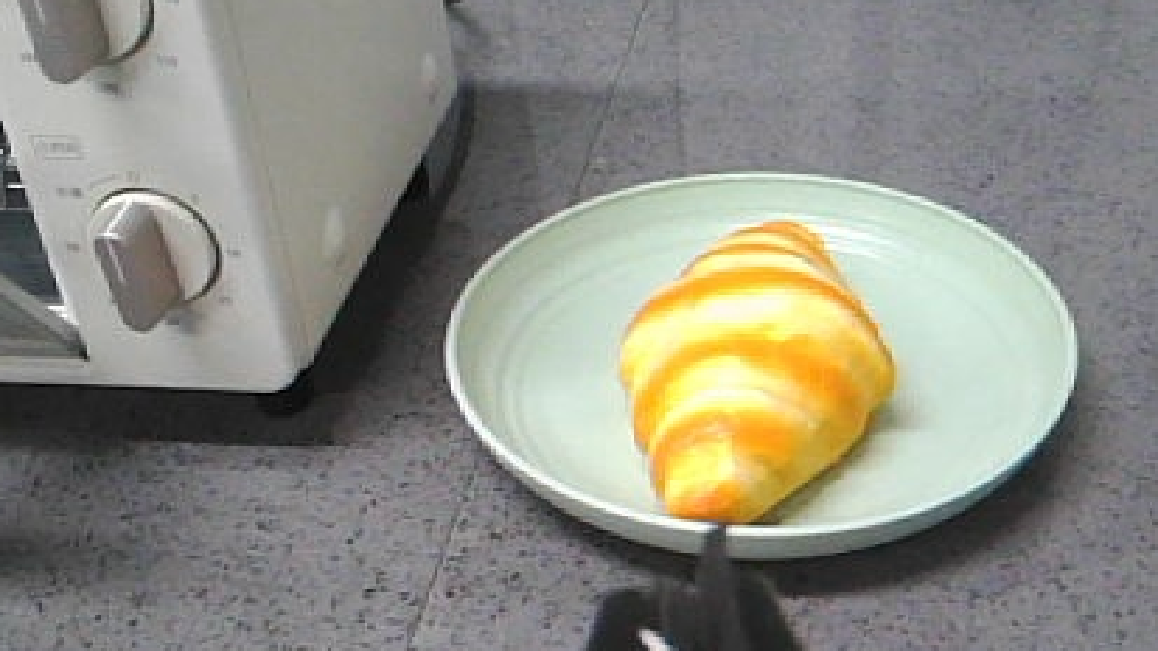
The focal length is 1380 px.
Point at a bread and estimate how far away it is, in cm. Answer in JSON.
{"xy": [755, 371], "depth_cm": 38.3}
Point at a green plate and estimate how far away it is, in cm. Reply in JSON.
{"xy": [982, 304], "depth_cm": 46.0}
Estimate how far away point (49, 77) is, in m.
0.34
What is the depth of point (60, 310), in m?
0.42
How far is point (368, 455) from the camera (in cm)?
42.9
